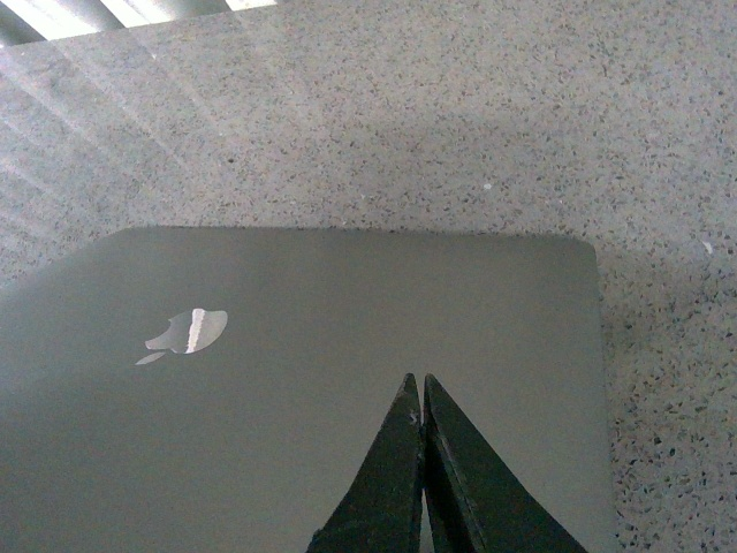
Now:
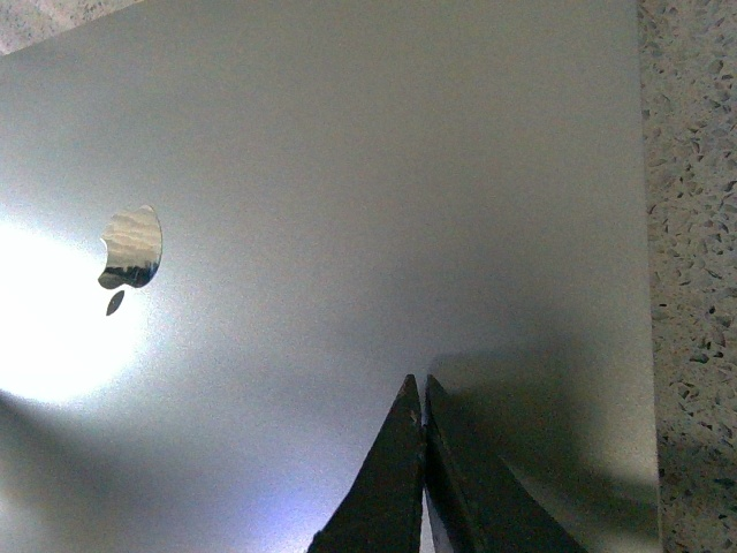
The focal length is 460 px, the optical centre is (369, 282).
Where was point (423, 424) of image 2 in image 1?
on the gripper
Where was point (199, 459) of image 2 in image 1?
out of view
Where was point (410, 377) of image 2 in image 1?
on the gripper
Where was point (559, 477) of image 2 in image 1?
out of view
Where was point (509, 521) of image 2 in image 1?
on the gripper
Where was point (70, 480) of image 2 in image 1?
out of view
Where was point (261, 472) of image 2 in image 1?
out of view
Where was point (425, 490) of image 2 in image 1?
on the gripper
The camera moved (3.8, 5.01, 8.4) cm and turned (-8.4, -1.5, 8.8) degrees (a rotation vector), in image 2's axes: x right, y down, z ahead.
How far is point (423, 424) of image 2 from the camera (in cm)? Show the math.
Same point in image 1: it moves with the camera, so can't triangulate
Estimated depth ≈ 8.3 cm
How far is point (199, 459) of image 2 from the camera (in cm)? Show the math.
Same point in image 1: out of view, so can't triangulate
Estimated depth ≈ 12.2 cm
